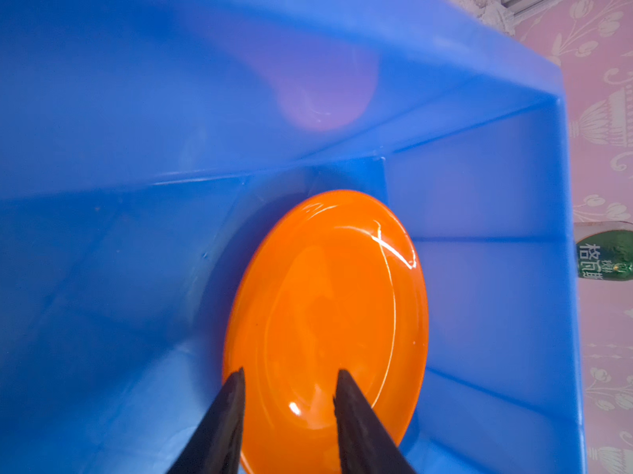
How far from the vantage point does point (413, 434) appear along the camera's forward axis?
220mm

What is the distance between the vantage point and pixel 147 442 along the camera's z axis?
0.319 ft

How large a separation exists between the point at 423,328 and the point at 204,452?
6.27 inches

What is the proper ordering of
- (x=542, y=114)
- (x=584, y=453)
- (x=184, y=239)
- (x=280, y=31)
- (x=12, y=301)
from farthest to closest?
(x=584, y=453)
(x=542, y=114)
(x=184, y=239)
(x=12, y=301)
(x=280, y=31)

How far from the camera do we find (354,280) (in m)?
0.155

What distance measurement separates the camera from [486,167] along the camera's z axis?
6.12 inches

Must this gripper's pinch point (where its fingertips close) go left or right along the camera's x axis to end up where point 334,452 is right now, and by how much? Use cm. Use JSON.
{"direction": "right", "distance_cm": 1.9}

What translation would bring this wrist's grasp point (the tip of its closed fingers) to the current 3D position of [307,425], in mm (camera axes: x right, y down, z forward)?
(5, 38, 39)

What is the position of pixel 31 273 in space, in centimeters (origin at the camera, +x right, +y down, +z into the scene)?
(-9.0, 1.1, 7.5)

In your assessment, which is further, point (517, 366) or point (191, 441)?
point (517, 366)

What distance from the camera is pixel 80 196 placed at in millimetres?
83

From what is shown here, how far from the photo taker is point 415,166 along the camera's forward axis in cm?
18.1

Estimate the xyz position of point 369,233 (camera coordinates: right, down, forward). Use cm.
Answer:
(2.9, -0.2, 15.7)

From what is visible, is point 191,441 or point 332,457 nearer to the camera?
point 191,441

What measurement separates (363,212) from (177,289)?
3.89 inches

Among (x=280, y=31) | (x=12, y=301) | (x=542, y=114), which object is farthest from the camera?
(x=542, y=114)

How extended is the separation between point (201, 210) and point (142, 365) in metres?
0.061

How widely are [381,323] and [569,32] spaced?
0.551m

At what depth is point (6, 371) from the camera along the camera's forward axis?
0.235 feet

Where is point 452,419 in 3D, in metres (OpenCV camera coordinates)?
(0.098, 0.125, 0.208)

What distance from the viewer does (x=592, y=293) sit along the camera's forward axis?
50.0 centimetres

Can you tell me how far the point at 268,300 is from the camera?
0.386ft

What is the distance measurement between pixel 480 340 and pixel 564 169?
10.2cm

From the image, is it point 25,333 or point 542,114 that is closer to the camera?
point 25,333

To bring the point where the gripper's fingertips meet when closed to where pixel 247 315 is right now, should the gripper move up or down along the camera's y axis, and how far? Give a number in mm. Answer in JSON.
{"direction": "up", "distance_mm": 19}

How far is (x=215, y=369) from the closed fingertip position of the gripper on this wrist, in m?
0.042
